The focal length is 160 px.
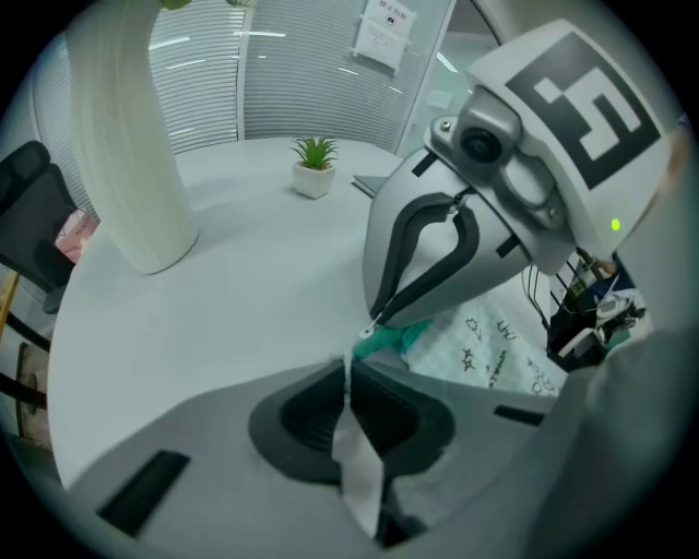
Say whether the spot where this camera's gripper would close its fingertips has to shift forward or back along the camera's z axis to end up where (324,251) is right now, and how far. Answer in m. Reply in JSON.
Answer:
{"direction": "forward", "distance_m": 0.060}

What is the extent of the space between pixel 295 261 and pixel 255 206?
119 millimetres

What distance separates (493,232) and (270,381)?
17.1 cm

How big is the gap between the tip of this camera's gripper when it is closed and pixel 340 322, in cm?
2.9

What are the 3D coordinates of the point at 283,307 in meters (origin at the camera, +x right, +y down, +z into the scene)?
(-0.051, 0.022, 0.123)

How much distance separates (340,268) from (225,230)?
5.52 inches

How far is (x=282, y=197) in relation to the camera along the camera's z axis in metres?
0.22

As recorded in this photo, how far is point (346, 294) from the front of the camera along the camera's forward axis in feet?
0.47

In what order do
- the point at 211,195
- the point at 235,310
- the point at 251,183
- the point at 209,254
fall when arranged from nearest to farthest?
1. the point at 235,310
2. the point at 209,254
3. the point at 211,195
4. the point at 251,183

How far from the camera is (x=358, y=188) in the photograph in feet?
0.96

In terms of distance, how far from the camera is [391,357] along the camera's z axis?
111 millimetres

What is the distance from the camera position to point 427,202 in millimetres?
97

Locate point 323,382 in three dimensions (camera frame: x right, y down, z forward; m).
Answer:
(-0.010, 0.045, 0.064)

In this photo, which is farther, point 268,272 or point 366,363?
point 268,272

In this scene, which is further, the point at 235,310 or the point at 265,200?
the point at 265,200

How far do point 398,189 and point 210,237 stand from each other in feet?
0.64

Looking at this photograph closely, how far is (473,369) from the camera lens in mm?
90

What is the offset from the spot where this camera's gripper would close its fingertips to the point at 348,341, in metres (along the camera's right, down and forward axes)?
(-0.007, -0.008, 0.008)

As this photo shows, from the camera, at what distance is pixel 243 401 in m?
0.08

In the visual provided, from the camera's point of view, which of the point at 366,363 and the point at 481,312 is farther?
the point at 481,312

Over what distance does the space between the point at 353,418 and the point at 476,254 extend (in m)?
0.13

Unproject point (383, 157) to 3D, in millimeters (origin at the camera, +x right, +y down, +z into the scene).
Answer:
(139, -472, 541)

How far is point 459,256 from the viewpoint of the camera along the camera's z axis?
0.10 meters

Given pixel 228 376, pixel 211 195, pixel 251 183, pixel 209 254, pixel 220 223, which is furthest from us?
pixel 251 183

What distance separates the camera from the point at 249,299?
0.12 meters

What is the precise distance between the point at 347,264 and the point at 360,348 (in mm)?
86

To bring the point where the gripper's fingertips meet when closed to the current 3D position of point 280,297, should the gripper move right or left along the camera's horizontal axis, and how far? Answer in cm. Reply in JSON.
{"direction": "left", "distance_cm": 6.3}
